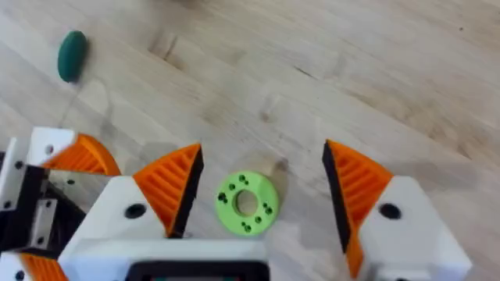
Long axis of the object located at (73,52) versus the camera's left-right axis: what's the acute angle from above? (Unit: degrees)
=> 79
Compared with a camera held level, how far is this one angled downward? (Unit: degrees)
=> 74
